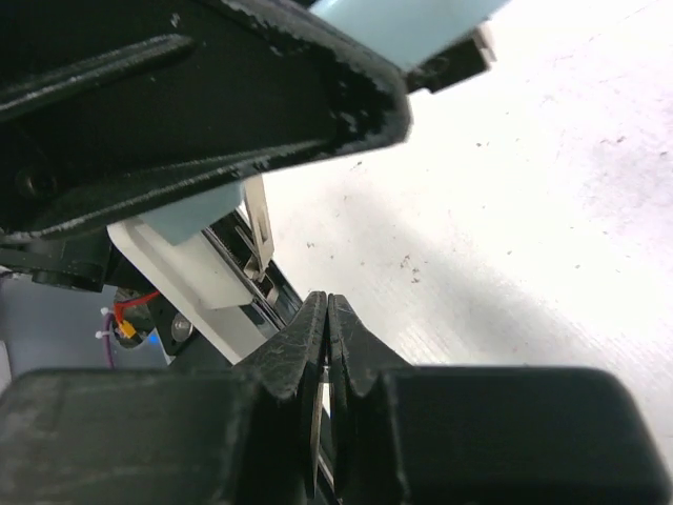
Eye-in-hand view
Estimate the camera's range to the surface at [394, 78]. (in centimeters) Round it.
Estimated at 6 cm.
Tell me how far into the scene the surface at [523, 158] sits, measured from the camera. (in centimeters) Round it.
About 28 cm from the camera.
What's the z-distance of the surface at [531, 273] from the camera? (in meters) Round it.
0.26 m from the camera.
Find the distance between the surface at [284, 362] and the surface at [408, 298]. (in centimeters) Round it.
About 22 cm apart.
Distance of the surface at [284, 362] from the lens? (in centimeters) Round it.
Estimated at 8 cm.
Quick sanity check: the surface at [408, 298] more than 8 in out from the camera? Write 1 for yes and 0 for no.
1
